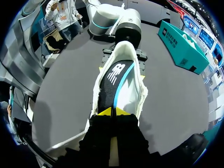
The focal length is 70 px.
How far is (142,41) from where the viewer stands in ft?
1.157

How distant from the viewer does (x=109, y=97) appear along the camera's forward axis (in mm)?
119

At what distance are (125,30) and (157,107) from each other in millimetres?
226

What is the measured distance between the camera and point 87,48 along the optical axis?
1.051 ft

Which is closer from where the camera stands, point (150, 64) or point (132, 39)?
point (132, 39)

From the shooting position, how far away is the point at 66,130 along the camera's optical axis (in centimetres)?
14.6

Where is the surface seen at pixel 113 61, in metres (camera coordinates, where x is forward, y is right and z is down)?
(0.145, 0.000, -0.037)

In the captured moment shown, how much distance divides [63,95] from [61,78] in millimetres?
74

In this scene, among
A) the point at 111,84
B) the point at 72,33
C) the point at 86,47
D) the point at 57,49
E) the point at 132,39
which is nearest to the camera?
the point at 111,84

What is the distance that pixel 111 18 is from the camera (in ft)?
0.711

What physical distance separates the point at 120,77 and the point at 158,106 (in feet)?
0.529

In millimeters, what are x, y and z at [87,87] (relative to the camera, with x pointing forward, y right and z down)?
(218, -79, 22)

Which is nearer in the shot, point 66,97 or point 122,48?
point 122,48

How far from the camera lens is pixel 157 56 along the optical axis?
29.1cm

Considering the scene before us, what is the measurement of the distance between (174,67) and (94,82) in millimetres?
353

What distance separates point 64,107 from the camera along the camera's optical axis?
0.183m

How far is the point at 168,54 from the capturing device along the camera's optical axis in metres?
0.310

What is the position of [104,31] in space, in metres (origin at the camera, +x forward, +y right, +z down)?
(0.310, -0.045, -0.243)

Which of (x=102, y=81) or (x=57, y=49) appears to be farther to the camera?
(x=57, y=49)

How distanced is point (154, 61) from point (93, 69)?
0.250 metres

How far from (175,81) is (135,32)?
24.8 cm

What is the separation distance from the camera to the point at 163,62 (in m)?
0.272

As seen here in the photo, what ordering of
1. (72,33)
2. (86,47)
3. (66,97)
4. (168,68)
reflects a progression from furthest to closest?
(72,33)
(86,47)
(168,68)
(66,97)
